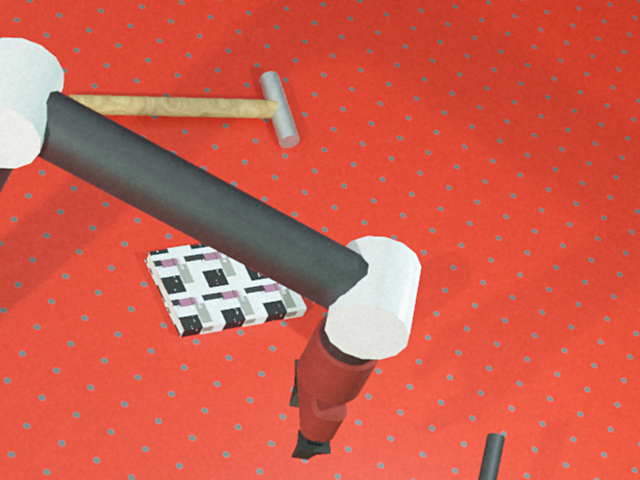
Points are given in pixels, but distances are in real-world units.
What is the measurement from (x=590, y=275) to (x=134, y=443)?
0.737 m

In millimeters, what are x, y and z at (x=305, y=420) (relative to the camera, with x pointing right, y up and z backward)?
(-15, -181, -2039)

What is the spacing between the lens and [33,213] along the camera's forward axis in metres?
2.457

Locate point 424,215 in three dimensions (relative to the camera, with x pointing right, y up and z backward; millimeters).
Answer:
(138, 32, -2689)

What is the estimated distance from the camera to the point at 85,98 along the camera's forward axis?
8.419 ft

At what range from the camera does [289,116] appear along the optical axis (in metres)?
2.675

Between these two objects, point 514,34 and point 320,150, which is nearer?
point 320,150

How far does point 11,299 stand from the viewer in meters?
2.368

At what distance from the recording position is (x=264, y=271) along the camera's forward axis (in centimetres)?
190.2

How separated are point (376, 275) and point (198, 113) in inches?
30.46

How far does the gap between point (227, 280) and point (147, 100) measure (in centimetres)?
28.1

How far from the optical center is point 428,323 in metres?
2.575

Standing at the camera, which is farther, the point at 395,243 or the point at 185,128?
the point at 185,128

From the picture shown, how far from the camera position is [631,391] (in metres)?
2.627

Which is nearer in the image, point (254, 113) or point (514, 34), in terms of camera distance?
point (254, 113)

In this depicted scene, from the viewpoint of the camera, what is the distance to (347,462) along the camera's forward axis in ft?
7.861

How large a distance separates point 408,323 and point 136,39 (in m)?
0.916
